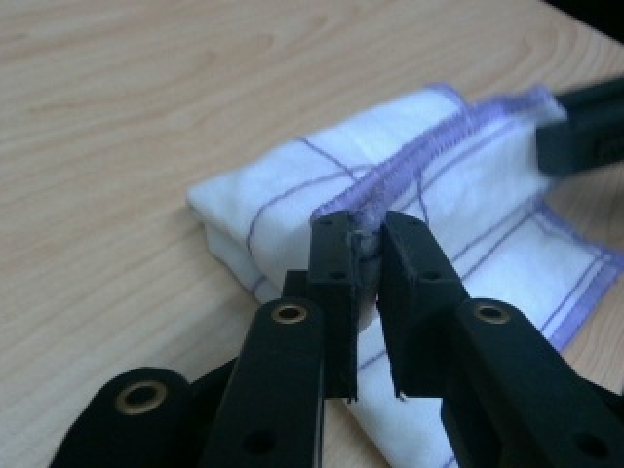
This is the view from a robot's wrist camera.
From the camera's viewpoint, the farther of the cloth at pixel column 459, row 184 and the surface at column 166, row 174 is the surface at column 166, row 174.
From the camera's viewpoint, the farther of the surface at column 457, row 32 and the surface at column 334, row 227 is the surface at column 457, row 32.
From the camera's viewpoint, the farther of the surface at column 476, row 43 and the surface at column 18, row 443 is the surface at column 476, row 43.
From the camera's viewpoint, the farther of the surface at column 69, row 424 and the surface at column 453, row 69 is the surface at column 453, row 69.
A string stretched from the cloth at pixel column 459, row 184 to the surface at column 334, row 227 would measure 56 mm.
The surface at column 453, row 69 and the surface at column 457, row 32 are 56 mm apart.
